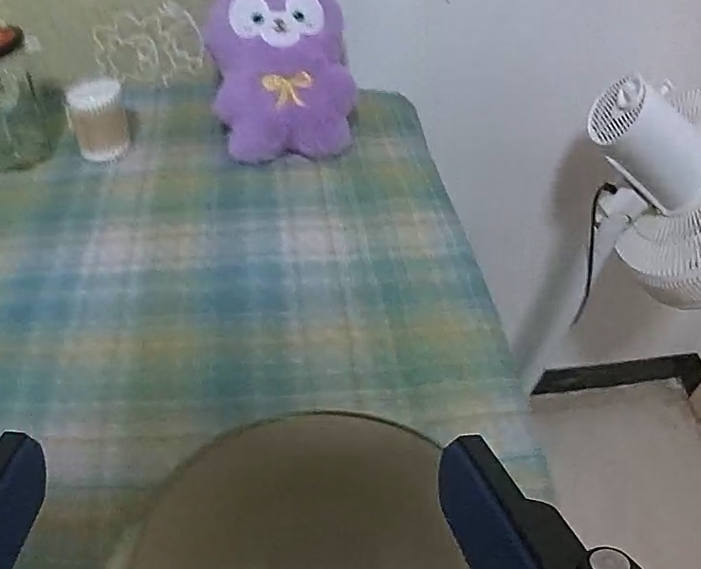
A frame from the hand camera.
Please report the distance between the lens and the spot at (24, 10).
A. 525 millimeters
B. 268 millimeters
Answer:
A
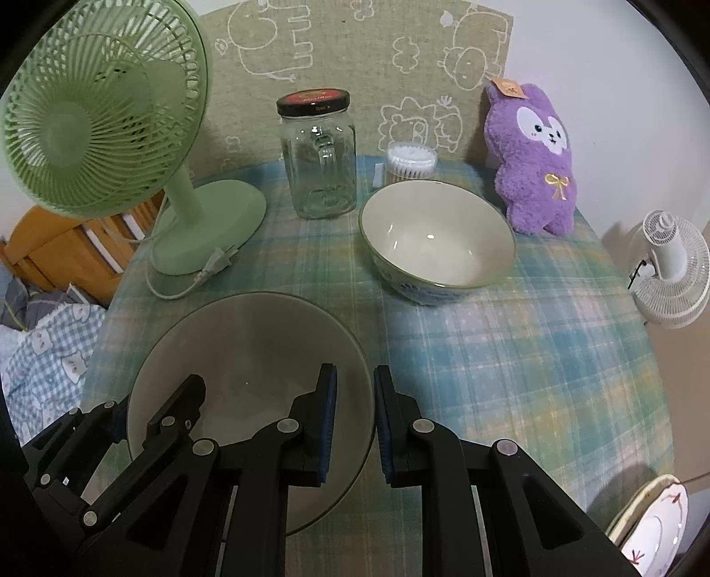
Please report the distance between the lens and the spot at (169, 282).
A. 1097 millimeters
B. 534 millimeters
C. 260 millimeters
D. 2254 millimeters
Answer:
C
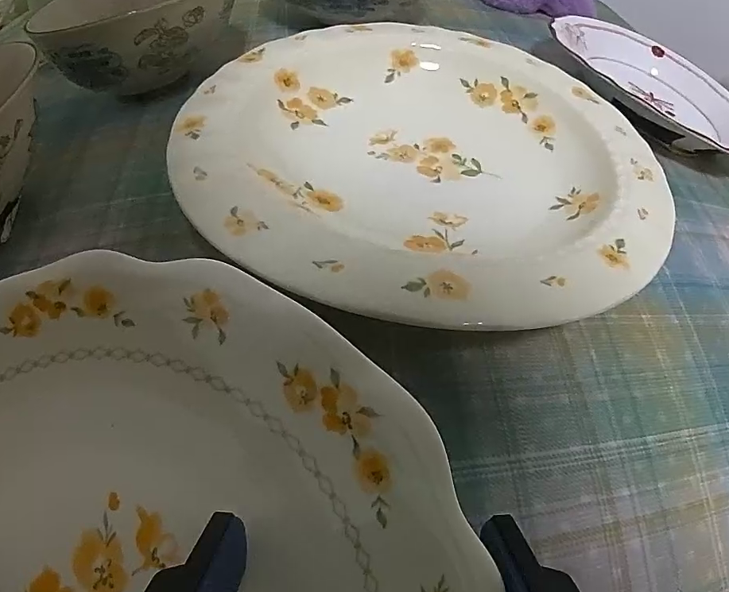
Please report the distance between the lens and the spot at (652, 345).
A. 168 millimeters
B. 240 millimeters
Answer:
A
